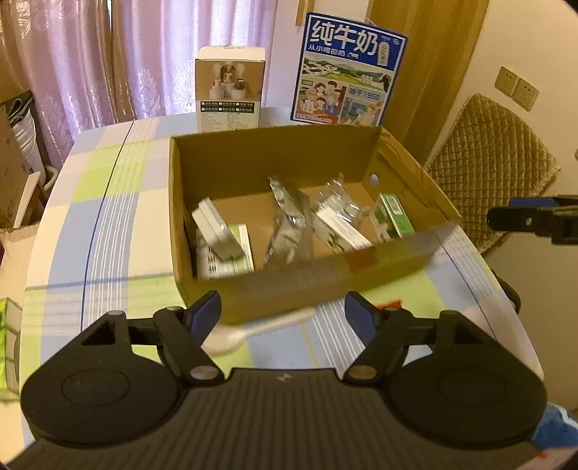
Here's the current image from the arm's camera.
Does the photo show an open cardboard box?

yes

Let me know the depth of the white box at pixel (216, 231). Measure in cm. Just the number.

28.6

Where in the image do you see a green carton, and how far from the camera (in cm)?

(395, 214), 38.1 centimeters

